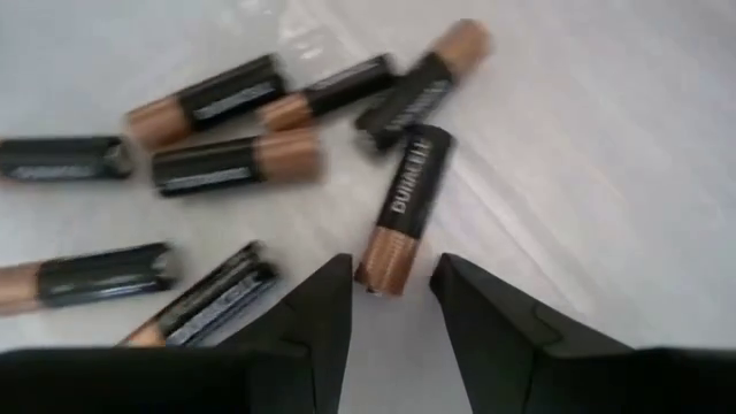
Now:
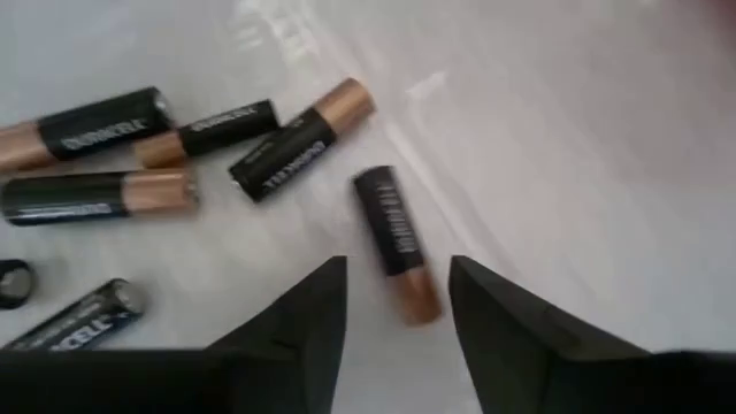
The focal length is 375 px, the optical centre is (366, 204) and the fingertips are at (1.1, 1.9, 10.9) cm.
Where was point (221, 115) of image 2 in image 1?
[342, 72]
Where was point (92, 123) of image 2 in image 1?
[221, 92]
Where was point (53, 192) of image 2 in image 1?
[196, 161]
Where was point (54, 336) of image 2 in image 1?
[209, 295]
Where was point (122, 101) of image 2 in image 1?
[247, 68]
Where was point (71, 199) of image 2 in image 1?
[212, 166]
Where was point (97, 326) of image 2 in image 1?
[248, 282]
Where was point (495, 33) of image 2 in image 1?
out of view
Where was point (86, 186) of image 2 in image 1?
[225, 152]
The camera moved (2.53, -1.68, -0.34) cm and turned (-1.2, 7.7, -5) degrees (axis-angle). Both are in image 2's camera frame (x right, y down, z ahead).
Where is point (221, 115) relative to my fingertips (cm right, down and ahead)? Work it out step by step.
Same point in image 1: (342, 72)
Lens distortion: small
Corrected for the turn = (342, 72) rotated by (1.2, -7.7, 5) degrees = (303, 57)
Parallax in x = 303 - 221 = 82 px
Pixels from centre = 303 - 366 = -63 px
Depth = (focal length * move right - pixels from centre * move ahead) / parallax = (375 * 2.53 - (-63) * (-0.34)) / 82 = (948.75 - 21.42) / 82 = 927.33 / 82 = 11.3 cm
Right of the camera = (x - centre x) * depth / focal length = (221 - 366) * 11.3 / 375 = -4.4 cm
Down from the camera = (y - centre y) * depth / focal length = (115 - 204) * 11.3 / 375 = -2.7 cm
Offset = (right, down, depth) - fingertips = (-4.4, -2.7, 11.3) - (1.1, 1.9, 10.9) = (-5.5, -4.6, 0.4) cm
Would the fingertips close on that exact spot? no
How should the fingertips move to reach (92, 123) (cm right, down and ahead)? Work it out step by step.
Same point in image 1: (221, 92)
Lens distortion: small
Corrected for the turn = (221, 92) rotated by (1.2, -7.7, 5) degrees = (170, 61)
Parallax in x = 170 - 92 = 78 px
Pixels from centre = 170 - 366 = -196 px
Depth = (focal length * move right - pixels from centre * move ahead) / parallax = (375 * 2.53 - (-196) * (-0.34)) / 78 = (948.75 - 66.64) / 78 = 882.11 / 78 = 11.3 cm
Right of the camera ≈ -8.4 cm
Down from the camera ≈ -2.5 cm
Offset = (right, down, depth) - fingertips = (-8.4, -2.5, 11.3) - (1.1, 1.9, 10.9) = (-9.5, -4.4, 0.4) cm
Would the fingertips close on that exact spot? no
